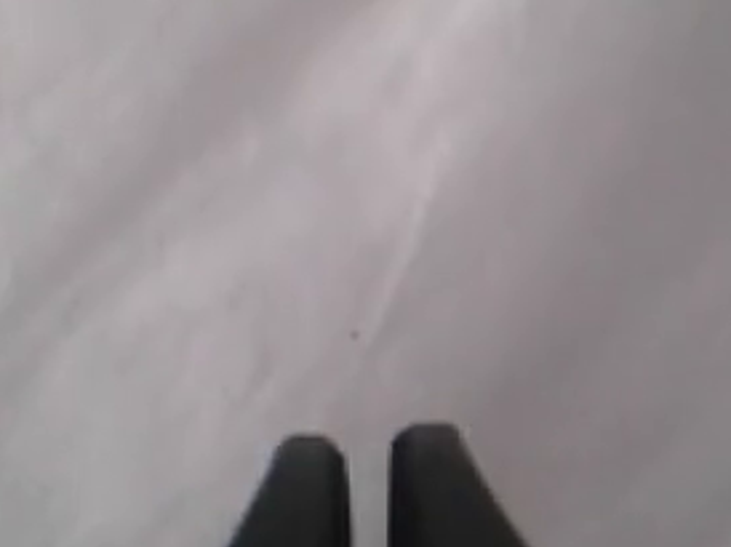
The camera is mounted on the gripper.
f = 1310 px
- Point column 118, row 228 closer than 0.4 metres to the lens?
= yes
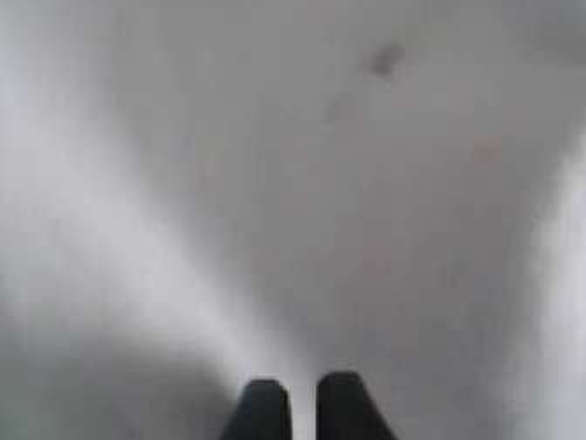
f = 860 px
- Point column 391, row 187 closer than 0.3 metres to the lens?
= yes
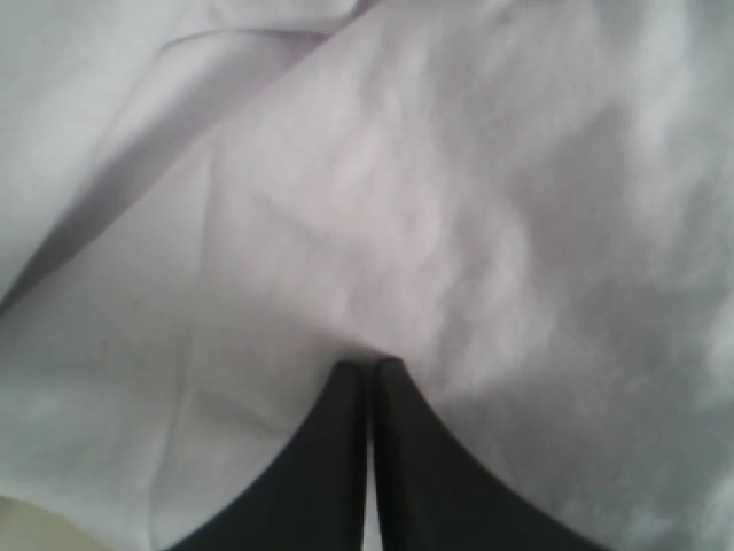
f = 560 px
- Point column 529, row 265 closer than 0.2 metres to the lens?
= yes
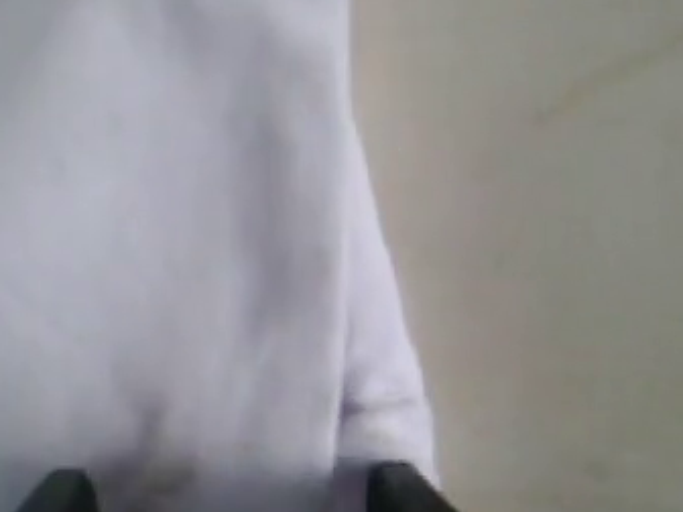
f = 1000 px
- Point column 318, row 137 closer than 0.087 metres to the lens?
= no
